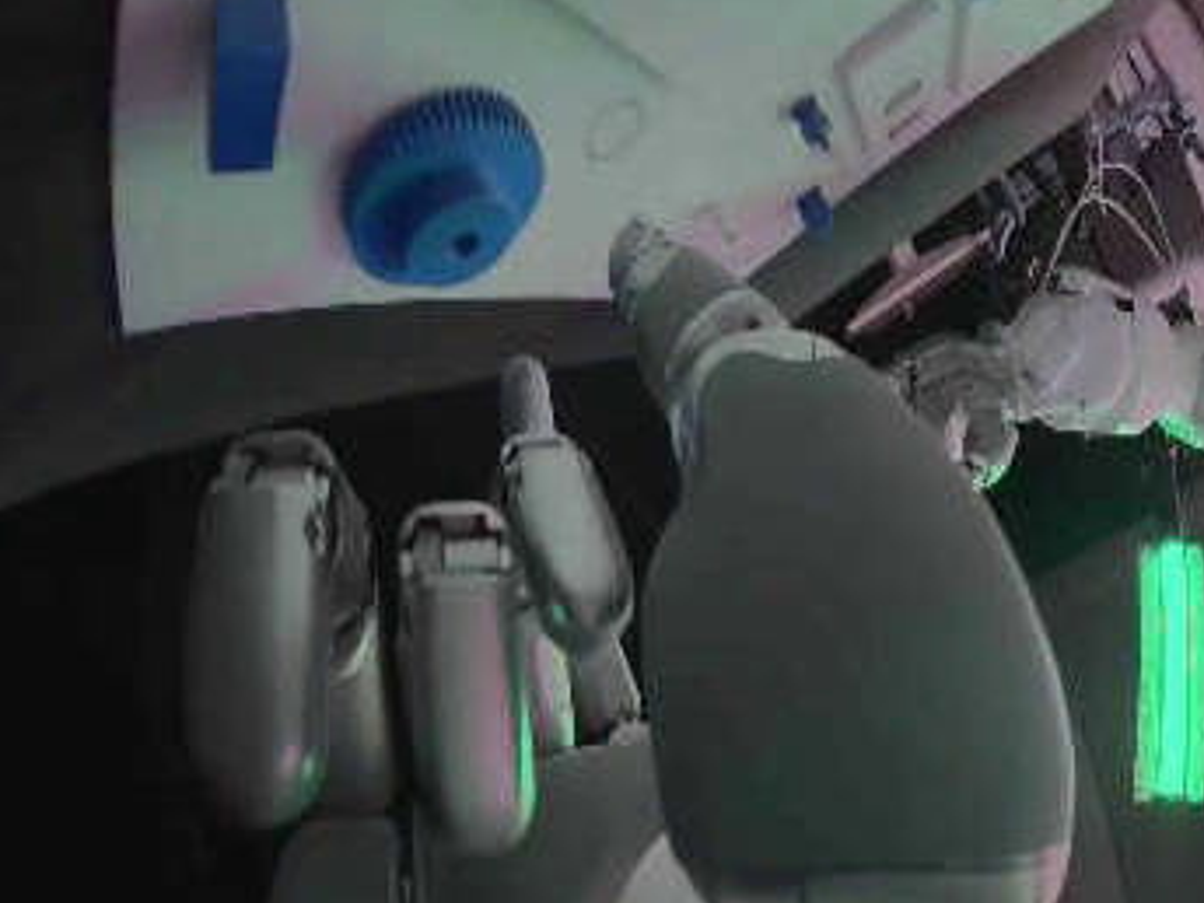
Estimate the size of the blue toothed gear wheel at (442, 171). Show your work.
Physical size ≈ 4.7 cm
Endpoints: (442, 92), (442, 285)
Apparent size = 285 - 92 = 193 px
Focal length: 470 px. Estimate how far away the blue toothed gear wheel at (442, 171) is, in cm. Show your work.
Distance = focal length * physical size / apparent size = 470 * 4.7 / 193 = 11.4 cm
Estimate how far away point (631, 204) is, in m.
0.20
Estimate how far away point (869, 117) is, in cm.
20.8
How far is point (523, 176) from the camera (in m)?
0.13
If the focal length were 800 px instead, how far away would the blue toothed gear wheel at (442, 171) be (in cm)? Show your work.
Distance = focal length * physical size / apparent size = 800 * 4.7 / 193 = 19.5 cm
